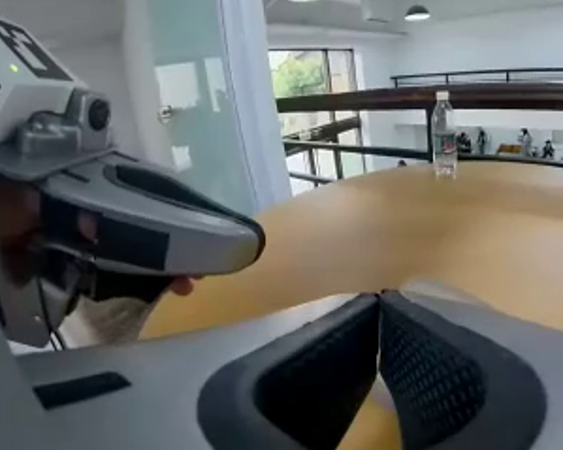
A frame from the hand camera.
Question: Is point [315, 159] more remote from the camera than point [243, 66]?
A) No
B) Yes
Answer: B)

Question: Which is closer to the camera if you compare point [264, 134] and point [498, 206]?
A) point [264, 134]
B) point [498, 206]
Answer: B)

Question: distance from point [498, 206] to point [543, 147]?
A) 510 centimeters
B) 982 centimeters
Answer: A)

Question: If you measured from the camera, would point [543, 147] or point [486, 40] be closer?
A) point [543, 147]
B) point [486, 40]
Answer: B)

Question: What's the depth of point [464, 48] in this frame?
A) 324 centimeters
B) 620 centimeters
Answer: A)

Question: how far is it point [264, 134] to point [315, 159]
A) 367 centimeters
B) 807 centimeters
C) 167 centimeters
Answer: A)

